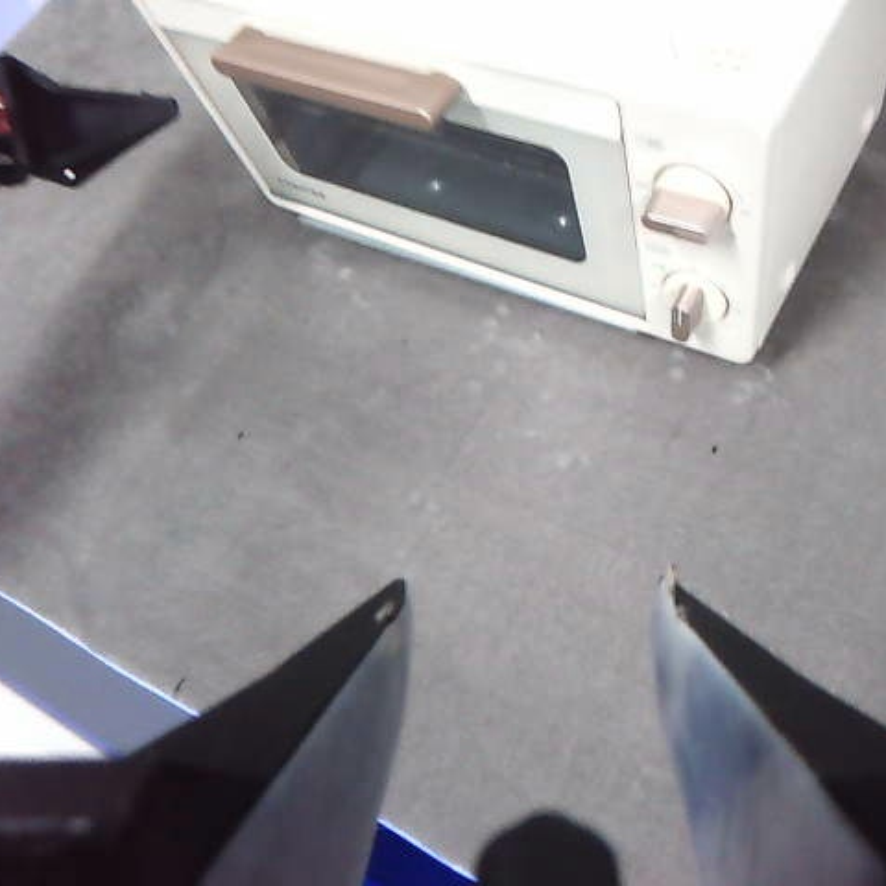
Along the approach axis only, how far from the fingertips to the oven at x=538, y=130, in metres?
0.295 m
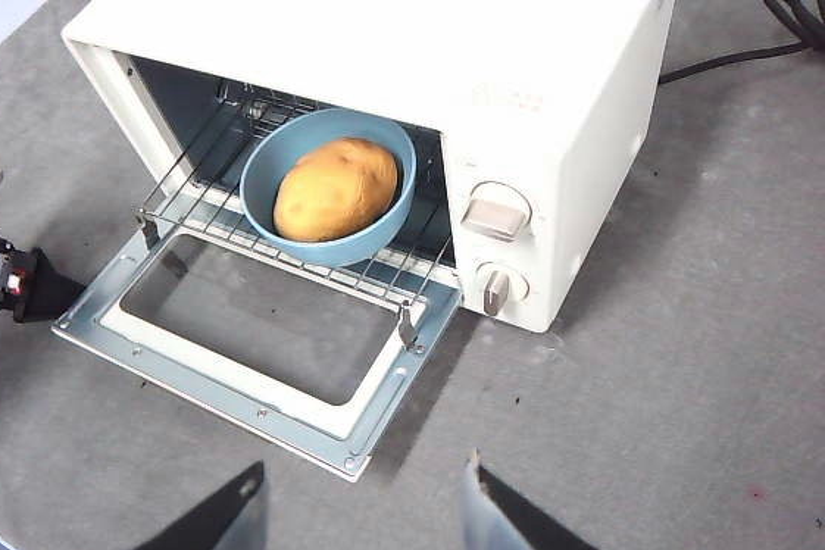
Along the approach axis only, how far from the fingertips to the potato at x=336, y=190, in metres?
0.315 m
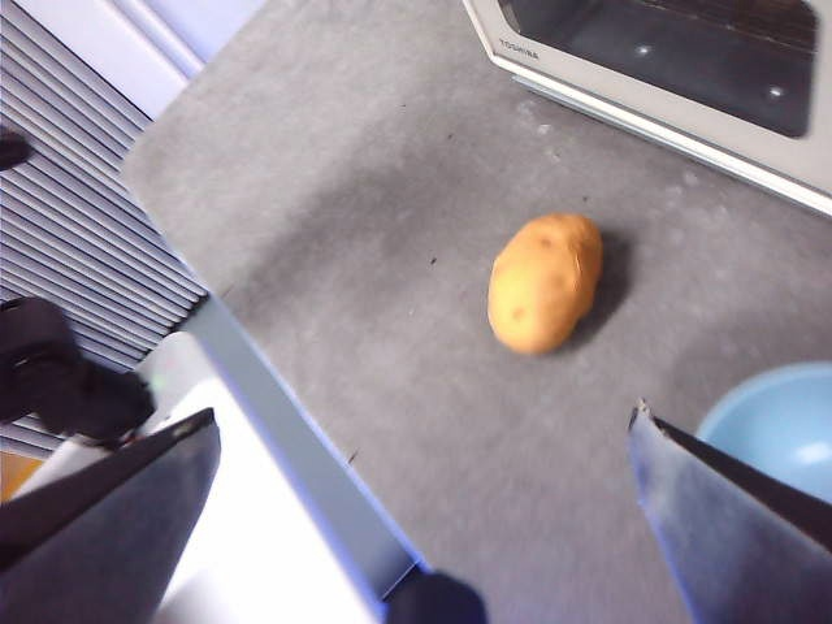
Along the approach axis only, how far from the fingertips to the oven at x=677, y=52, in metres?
0.234 m
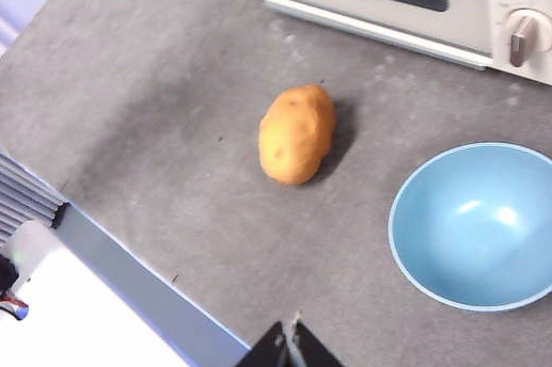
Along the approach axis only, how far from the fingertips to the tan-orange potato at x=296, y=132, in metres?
0.308 m
